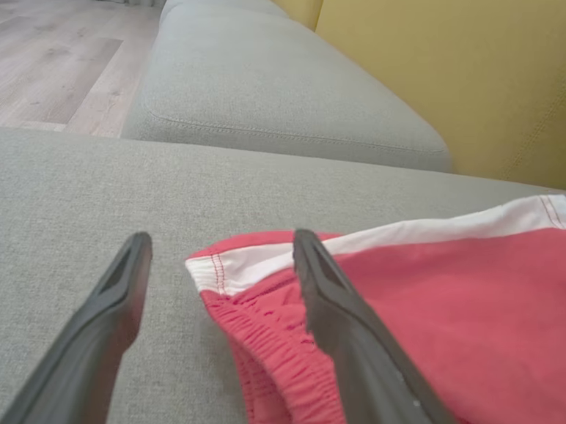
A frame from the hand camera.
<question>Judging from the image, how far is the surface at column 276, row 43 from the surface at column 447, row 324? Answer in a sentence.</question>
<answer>Going straight from the surface at column 276, row 43 to the surface at column 447, row 324 covers 83.9 cm.</answer>
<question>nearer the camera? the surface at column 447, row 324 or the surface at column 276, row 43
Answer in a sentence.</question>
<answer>Between the surface at column 447, row 324 and the surface at column 276, row 43, the lens is nearest to the surface at column 447, row 324.</answer>
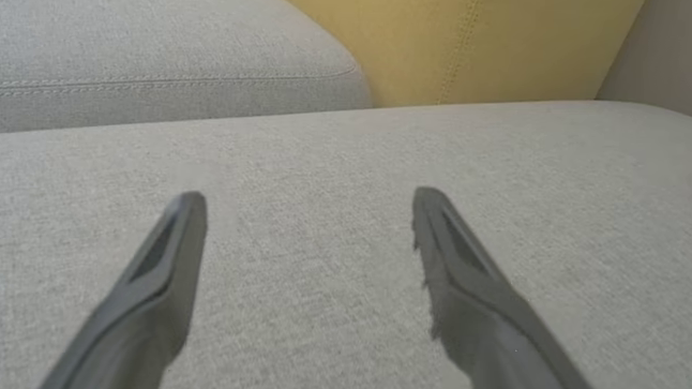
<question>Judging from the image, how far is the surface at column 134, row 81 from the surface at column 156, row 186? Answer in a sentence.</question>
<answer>Going straight from the surface at column 134, row 81 to the surface at column 156, row 186 covers 22.7 cm.</answer>
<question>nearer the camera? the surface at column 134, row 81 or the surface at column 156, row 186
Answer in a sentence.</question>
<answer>Between the surface at column 134, row 81 and the surface at column 156, row 186, the lens is nearest to the surface at column 156, row 186.</answer>
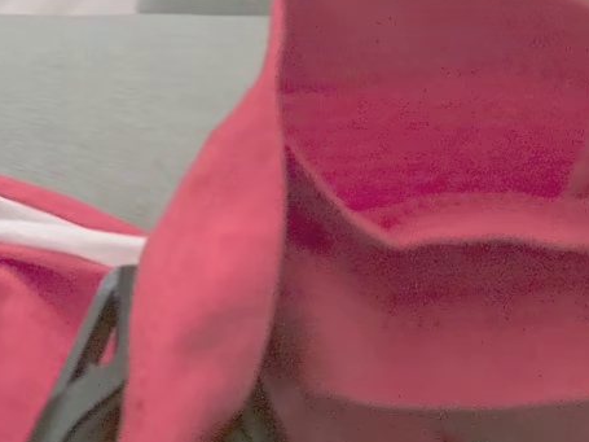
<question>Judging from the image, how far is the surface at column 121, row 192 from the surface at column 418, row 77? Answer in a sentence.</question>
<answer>Going straight from the surface at column 121, row 192 to the surface at column 418, row 77 covers 16.9 cm.</answer>
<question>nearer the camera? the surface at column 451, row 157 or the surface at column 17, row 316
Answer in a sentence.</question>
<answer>Between the surface at column 451, row 157 and the surface at column 17, row 316, the lens is nearest to the surface at column 451, row 157.</answer>
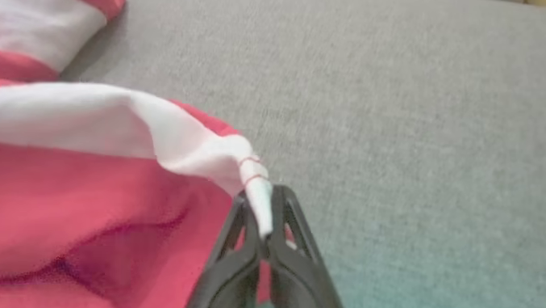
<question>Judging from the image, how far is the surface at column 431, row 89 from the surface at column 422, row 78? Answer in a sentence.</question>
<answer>Going straight from the surface at column 431, row 89 to the surface at column 422, row 78 covers 0.9 cm.</answer>
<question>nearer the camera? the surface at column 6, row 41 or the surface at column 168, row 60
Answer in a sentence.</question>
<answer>Between the surface at column 6, row 41 and the surface at column 168, row 60, the lens is nearest to the surface at column 6, row 41.</answer>
